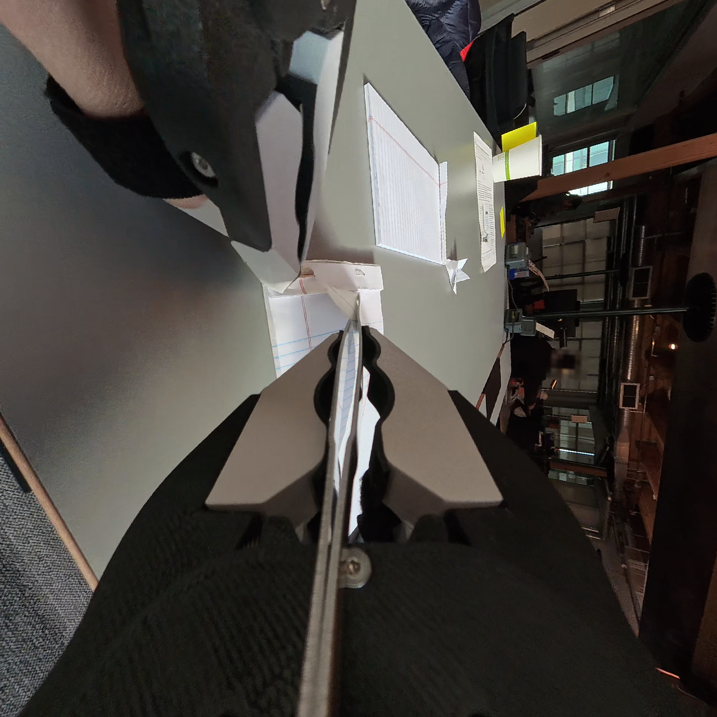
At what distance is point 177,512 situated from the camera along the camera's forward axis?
0.062 metres

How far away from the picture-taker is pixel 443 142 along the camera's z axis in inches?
17.16

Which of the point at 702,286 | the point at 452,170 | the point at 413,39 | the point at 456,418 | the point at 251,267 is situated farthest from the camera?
the point at 702,286

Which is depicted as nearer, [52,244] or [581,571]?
[581,571]

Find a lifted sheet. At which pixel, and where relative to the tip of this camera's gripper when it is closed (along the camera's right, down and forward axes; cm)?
(343,300), offset (-0.9, -2.9, 6.6)

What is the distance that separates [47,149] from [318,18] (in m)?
0.093

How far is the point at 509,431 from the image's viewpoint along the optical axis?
4.407 meters

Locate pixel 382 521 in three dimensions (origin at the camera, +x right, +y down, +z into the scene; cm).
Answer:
(2.0, 13.6, 25.2)

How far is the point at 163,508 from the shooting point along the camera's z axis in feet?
0.206

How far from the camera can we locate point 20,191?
8.9 cm

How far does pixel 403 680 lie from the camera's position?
0.039 metres

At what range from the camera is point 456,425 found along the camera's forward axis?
8.3 centimetres

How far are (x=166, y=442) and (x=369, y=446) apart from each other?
168 mm

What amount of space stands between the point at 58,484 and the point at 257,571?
3.65 inches

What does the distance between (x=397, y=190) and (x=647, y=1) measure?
4599 mm

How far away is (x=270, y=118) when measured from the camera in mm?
71

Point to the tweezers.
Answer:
[345, 388]

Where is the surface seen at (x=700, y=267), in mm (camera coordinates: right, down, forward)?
(3555, -950, 3131)

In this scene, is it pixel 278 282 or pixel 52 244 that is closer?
pixel 52 244
